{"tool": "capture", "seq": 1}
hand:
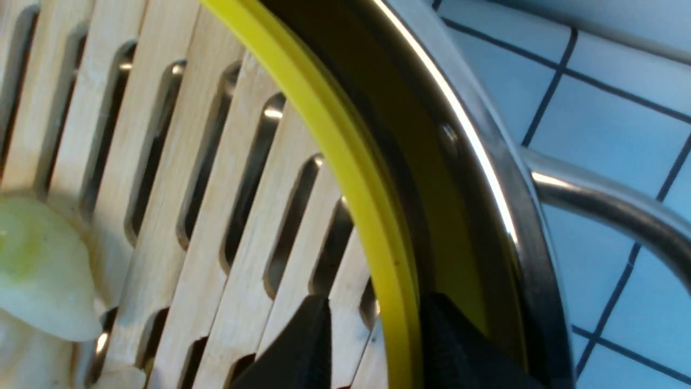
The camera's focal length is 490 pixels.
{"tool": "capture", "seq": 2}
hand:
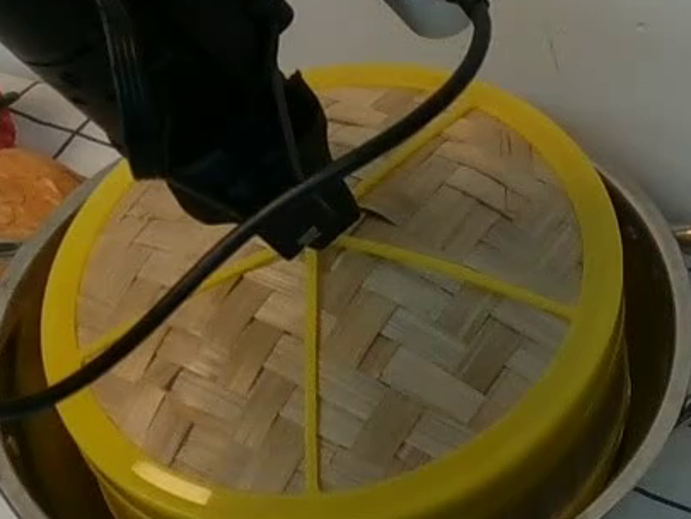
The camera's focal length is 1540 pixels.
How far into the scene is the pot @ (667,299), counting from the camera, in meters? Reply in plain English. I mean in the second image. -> Along the camera's viewing axis, the pot @ (667,299) is 0.573 meters out.
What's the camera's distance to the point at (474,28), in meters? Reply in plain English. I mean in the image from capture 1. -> As far as I can tell, the point at (474,28) is 0.158 meters from the camera.
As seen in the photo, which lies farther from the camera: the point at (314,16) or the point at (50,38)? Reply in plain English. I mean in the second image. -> Out of the point at (314,16) and the point at (50,38), the one further from the camera is the point at (314,16).
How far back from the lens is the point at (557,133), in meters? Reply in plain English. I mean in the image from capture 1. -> The camera's distance to the point at (557,133) comes out to 0.155 meters.
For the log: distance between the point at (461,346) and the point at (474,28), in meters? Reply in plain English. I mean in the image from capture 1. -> The distance separating the point at (461,346) and the point at (474,28) is roughly 0.109 meters.
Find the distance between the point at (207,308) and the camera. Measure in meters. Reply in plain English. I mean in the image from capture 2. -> Seen from the camera, the point at (207,308) lies at a depth of 0.552 meters.
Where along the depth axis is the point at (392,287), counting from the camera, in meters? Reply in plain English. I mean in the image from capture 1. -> The camera's distance to the point at (392,287) comes out to 0.090 meters.
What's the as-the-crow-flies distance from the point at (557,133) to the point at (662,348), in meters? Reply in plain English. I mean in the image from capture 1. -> A straight line from the point at (557,133) to the point at (662,348) would be 0.075 meters long.
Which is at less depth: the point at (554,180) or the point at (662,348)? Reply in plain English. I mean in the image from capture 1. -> Comparing the point at (554,180) with the point at (662,348), the nearer to the camera is the point at (554,180).
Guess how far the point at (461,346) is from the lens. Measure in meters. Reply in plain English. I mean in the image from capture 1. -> The point at (461,346) lies at roughly 0.089 meters from the camera.
